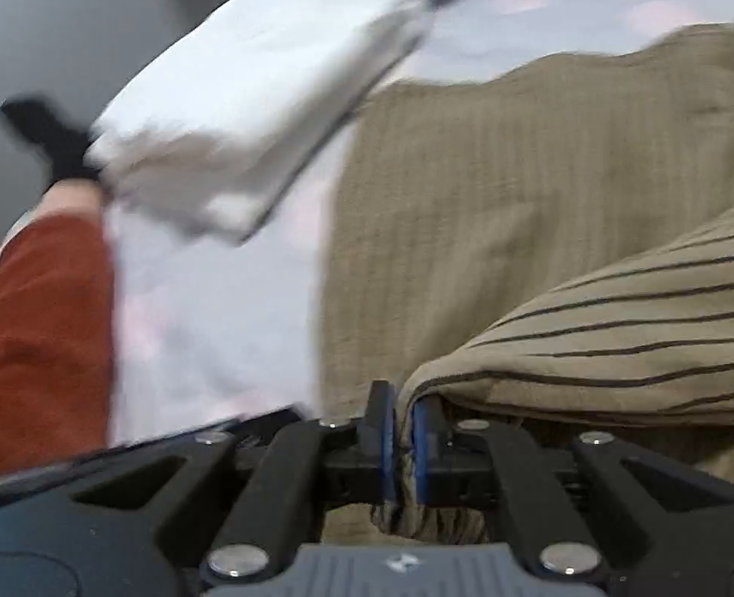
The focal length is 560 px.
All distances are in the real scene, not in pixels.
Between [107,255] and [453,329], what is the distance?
0.33m

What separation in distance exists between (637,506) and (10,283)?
43.1cm

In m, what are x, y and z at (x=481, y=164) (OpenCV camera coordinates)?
(0.075, -0.087, 0.353)

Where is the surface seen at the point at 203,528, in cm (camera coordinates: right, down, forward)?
(-2.3, 3.2, 7.1)

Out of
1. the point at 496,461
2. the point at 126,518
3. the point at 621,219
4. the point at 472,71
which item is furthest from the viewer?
the point at 472,71

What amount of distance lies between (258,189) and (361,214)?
0.323 feet

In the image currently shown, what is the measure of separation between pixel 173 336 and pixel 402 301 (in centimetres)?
17.8

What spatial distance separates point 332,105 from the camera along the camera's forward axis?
17.59 inches

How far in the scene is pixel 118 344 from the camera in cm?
40.5

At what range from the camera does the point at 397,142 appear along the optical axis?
1.302ft

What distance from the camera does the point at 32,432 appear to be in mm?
317

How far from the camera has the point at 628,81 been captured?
351mm

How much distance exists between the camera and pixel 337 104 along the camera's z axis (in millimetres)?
452

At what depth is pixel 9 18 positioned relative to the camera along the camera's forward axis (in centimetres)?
100.7

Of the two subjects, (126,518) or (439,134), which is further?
(439,134)

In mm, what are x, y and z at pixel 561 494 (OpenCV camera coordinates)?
(26, 27, 70)

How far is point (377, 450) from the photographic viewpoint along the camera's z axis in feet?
0.32

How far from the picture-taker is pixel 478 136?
0.37m

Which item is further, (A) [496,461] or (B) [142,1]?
(B) [142,1]

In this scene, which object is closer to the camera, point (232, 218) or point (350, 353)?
point (350, 353)

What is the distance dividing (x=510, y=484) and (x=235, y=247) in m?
0.37

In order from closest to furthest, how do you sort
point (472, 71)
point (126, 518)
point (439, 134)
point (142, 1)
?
point (126, 518)
point (439, 134)
point (472, 71)
point (142, 1)

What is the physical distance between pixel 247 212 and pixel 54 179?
0.28 meters
